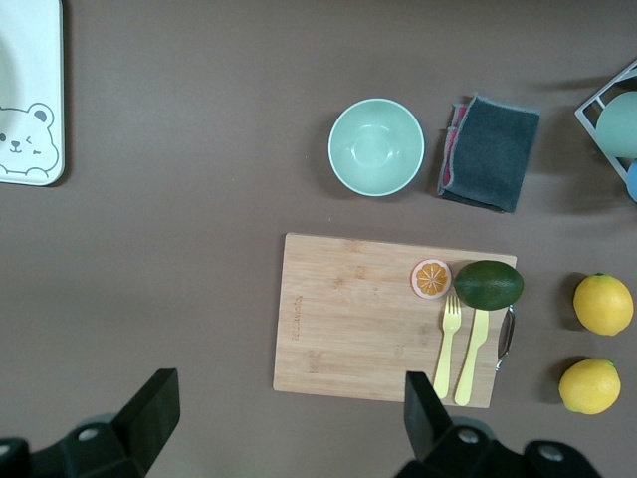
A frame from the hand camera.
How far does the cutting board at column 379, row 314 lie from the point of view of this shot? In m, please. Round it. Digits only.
0.55
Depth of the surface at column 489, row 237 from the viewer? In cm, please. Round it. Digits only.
55
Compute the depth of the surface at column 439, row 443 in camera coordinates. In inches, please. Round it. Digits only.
4
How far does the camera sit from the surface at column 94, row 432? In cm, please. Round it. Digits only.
11
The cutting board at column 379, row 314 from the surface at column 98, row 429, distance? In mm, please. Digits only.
473
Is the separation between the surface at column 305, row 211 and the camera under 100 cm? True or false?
true
